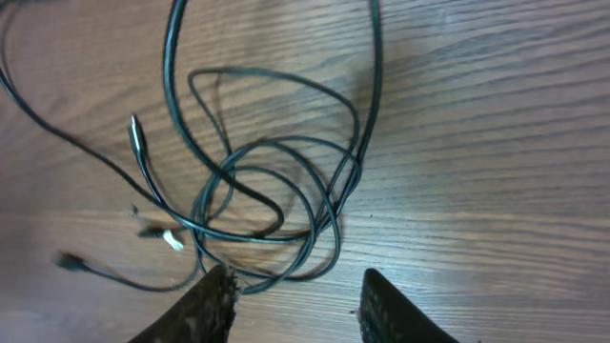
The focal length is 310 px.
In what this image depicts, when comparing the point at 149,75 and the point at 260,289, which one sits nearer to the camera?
the point at 149,75

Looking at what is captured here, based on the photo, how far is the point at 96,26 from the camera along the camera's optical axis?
9.65 inches

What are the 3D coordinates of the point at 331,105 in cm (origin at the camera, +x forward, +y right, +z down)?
(22.0, 2.1, -4.6)

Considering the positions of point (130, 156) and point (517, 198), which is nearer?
point (517, 198)

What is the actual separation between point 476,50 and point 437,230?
0.418ft

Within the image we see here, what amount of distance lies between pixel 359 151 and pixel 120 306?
356 mm

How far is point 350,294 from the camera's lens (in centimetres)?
27.9

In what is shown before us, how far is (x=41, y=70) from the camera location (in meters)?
0.28

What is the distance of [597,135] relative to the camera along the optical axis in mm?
186

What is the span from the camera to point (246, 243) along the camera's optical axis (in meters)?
0.29

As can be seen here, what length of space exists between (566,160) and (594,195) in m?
0.03

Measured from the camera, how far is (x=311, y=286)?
287 millimetres

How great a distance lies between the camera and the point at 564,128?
18.8 cm

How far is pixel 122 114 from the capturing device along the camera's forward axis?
27.0 centimetres

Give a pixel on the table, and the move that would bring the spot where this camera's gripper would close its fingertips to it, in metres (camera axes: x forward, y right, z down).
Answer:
[496, 143], offset (0.107, 0.127, -0.052)

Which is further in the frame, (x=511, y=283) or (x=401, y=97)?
(x=511, y=283)

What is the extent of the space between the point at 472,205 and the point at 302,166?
12.7 cm

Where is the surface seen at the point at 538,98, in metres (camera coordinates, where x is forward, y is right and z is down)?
(0.186, 0.143, -0.043)
